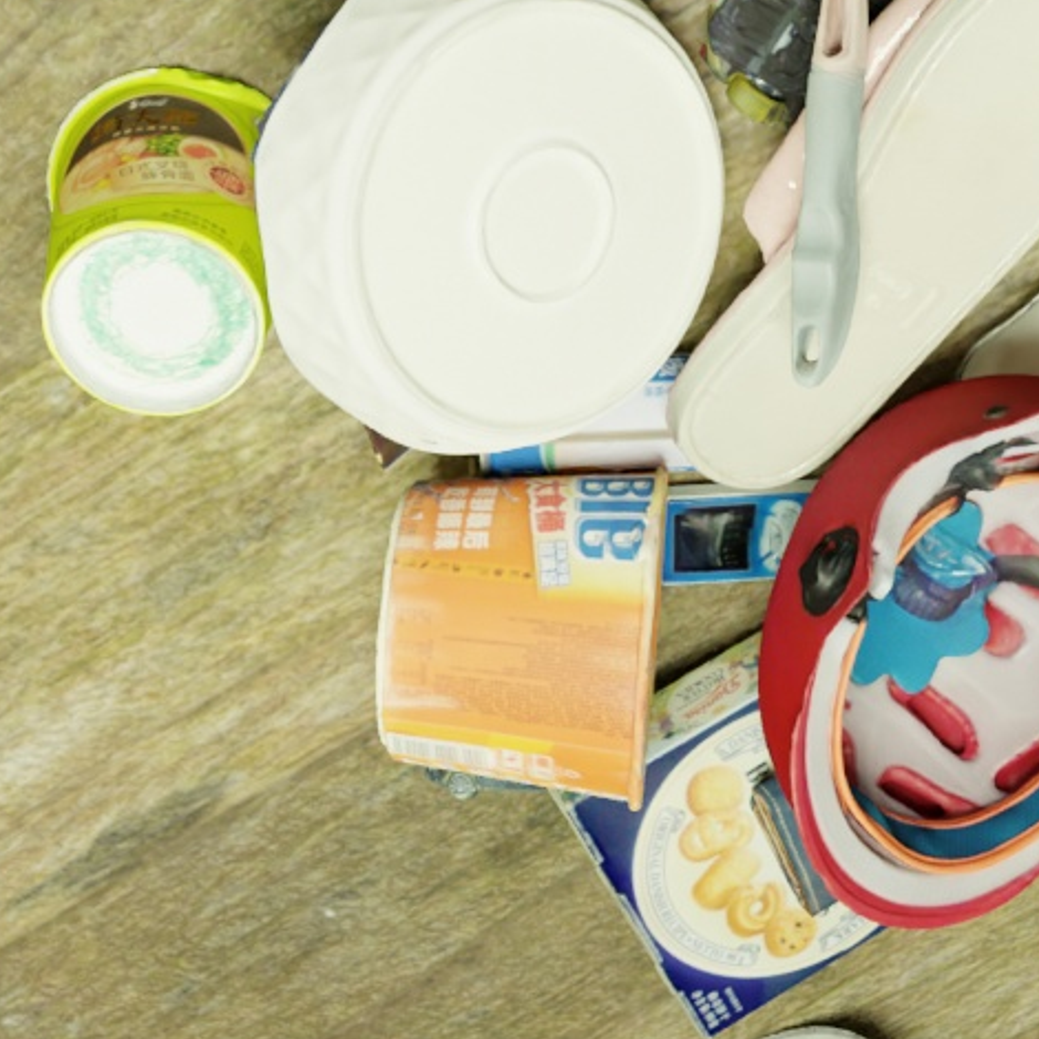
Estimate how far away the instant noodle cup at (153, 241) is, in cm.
79.5
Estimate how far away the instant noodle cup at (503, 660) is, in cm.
87.4
